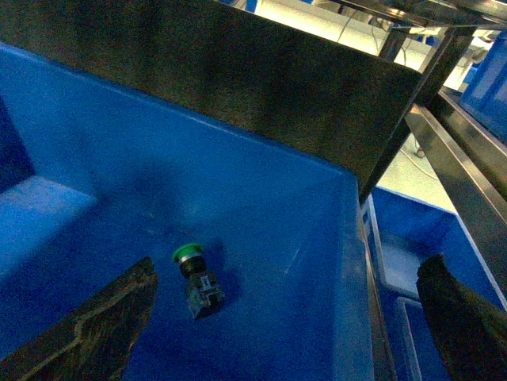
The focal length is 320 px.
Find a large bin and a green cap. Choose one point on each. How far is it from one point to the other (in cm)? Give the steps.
Large bin: pixel (136, 171), depth ≈ 38.8 cm
Green cap: pixel (192, 248), depth ≈ 36.5 cm
Difference across the image ≈ 11.6 cm
Depth difference = 38.8 − 36.5 = 2.3 cm
Straight-line distance = √(difference across the image² + depth difference²) = √(11.6² + 2.3²) = 11.8 cm
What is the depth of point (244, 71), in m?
0.316
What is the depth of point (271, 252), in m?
0.398
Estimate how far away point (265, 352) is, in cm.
33.1
